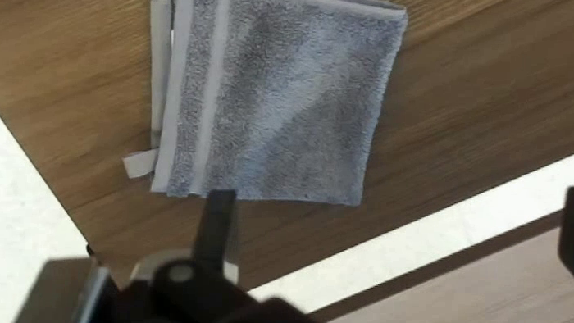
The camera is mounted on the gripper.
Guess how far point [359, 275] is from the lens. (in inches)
Around 56.3 in
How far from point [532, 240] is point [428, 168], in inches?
Around 5.7 in
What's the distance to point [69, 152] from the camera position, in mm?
Around 481 mm
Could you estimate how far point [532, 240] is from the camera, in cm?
Around 38.7 cm
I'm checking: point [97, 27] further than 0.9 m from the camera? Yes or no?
No
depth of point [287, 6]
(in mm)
Around 426 mm
